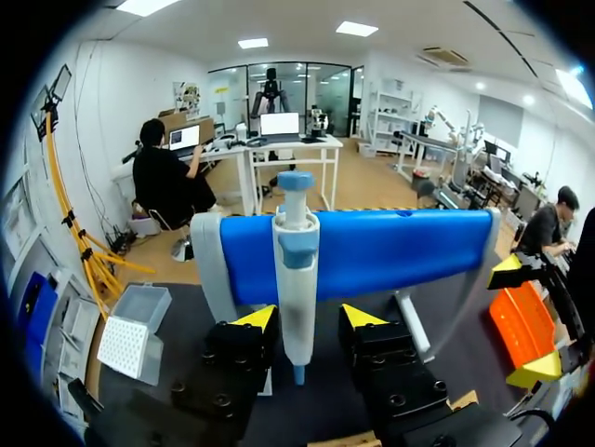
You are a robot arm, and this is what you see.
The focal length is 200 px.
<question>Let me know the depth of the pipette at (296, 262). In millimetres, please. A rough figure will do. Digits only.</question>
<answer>93</answer>
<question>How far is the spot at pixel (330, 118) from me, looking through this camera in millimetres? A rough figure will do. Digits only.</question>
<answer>4890</answer>
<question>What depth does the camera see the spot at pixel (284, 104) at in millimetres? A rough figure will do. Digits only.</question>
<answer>2438</answer>
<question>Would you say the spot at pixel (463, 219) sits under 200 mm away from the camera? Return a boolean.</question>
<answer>true</answer>
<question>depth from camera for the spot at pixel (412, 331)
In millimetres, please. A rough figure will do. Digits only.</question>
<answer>300</answer>
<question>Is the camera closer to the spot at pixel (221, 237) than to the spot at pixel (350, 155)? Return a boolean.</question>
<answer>true</answer>
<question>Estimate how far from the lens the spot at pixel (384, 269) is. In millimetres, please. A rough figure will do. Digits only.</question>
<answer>145</answer>
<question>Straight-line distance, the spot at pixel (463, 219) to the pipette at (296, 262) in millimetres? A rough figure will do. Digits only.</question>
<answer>157</answer>
